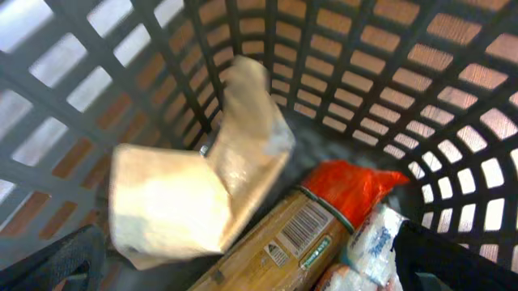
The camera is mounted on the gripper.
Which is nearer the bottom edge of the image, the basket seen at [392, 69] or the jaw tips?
The jaw tips
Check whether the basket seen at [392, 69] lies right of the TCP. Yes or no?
Yes
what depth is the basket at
~192 millimetres
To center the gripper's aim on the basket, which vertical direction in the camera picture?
Up
